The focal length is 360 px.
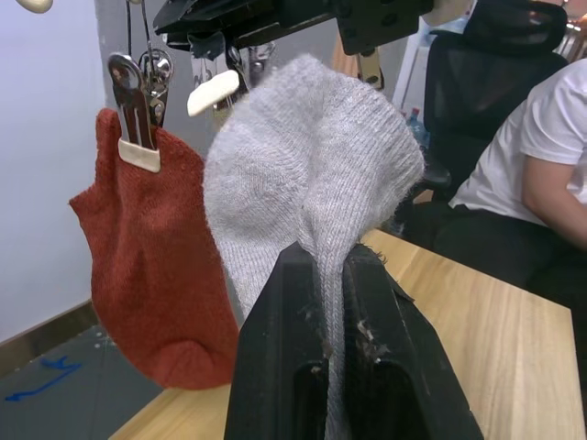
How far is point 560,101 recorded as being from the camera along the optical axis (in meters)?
0.797

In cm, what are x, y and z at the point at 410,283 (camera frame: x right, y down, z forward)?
(14.7, 8.2, 43.9)

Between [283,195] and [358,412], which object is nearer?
[358,412]

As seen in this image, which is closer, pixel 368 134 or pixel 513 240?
pixel 368 134

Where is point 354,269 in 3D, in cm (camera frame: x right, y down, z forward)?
(1.3, 1.1, 7.3)

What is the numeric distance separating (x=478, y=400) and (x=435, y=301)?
127mm

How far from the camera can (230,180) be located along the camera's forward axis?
107mm

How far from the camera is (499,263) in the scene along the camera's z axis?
85.0cm

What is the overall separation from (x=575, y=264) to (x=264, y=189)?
0.998 m

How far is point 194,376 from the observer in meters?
0.268

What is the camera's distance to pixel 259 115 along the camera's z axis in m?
0.109

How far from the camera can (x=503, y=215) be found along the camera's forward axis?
904 mm

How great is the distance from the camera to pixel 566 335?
38.0 centimetres

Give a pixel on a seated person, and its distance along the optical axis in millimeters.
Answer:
(542, 174), 827 millimeters

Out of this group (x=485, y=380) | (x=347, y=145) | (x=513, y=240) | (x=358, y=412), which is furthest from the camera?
(x=513, y=240)

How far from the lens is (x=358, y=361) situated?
0.207 ft

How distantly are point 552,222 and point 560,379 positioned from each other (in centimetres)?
64.0

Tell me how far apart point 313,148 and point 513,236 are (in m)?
0.946
